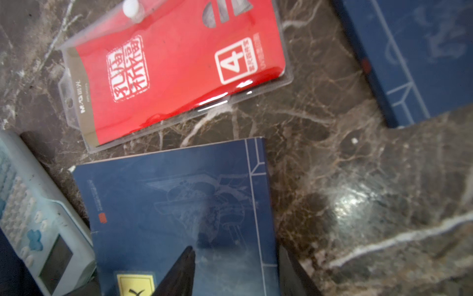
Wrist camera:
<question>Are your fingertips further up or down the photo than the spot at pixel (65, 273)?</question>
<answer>The fingertips are further up in the photo.</answer>
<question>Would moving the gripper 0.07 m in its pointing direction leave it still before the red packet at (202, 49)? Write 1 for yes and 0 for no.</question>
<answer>0</answer>
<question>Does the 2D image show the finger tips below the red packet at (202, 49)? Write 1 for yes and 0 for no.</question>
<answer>1.</answer>
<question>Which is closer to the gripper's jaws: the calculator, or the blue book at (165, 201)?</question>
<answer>Should be the blue book.</answer>
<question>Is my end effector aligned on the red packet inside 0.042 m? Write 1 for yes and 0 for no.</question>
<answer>0</answer>
